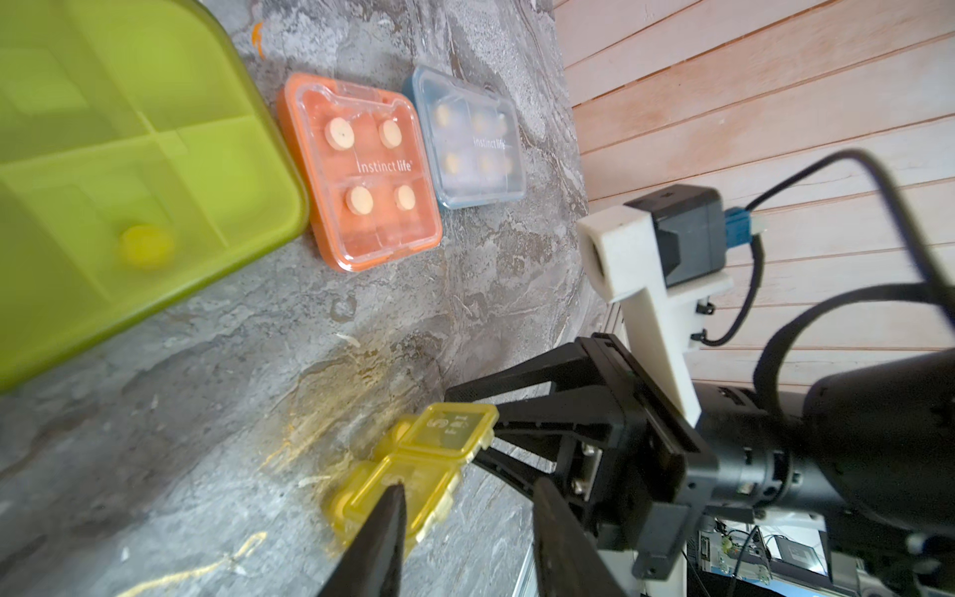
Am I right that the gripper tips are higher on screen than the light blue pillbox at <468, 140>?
no

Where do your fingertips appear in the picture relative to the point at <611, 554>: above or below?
above

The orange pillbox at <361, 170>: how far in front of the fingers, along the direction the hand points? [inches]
3.3 in

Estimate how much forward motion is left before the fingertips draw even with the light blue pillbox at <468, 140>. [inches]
5.9 in

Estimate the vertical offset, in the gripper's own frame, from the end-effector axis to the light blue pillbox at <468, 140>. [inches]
3.2 in up

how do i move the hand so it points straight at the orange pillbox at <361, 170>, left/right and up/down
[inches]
1.7 in left, 2.8 in up

